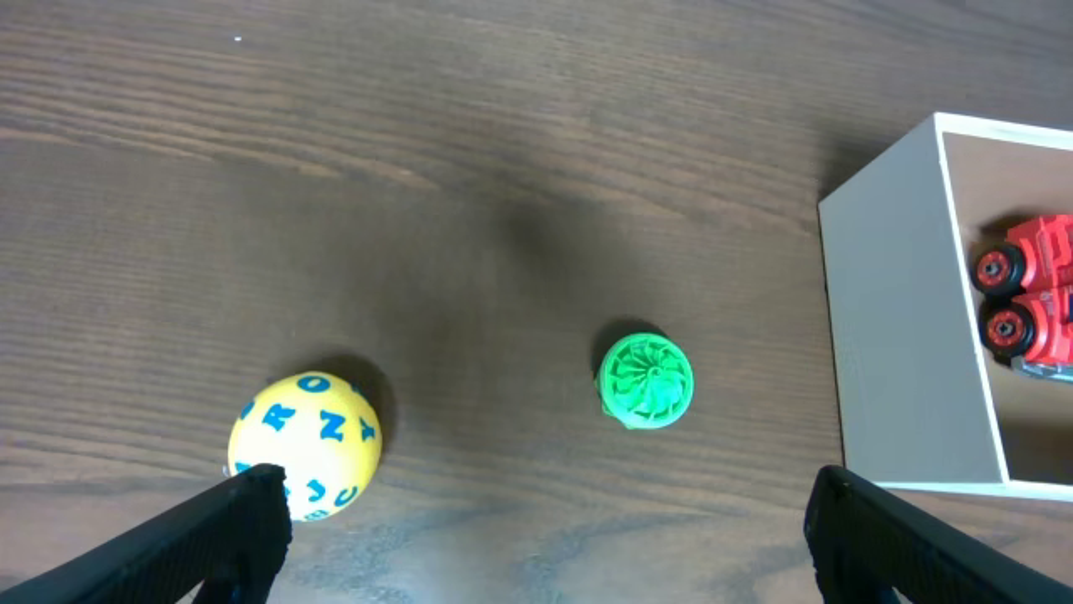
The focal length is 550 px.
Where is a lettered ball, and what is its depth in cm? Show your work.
Pixel: (307, 426)
Edges: (253, 400), (366, 485)
Apparent size = √((366 - 253)² + (485 - 400)²) = 141 px
Real size ≈ 6.2 cm
Depth = focal length × real size / apparent size = 550 × 6.2 / 141 = 24.2 cm
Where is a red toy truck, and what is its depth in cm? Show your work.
Pixel: (1026, 265)
Edges: (1018, 225), (1028, 291)
Apparent size = √((1028 - 1018)² + (291 - 225)²) = 67 px
Real size ≈ 4.4 cm
Depth = focal length × real size / apparent size = 550 × 4.4 / 67 = 36.1 cm
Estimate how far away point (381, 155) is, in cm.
34.6
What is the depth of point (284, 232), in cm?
32.1
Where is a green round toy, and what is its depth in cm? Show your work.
Pixel: (646, 371)
Edges: (597, 380), (693, 380)
Apparent size = 693 - 597 = 96 px
Real size ≈ 5.2 cm
Depth = focal length × real size / apparent size = 550 × 5.2 / 96 = 29.8 cm
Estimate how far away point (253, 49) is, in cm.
35.8
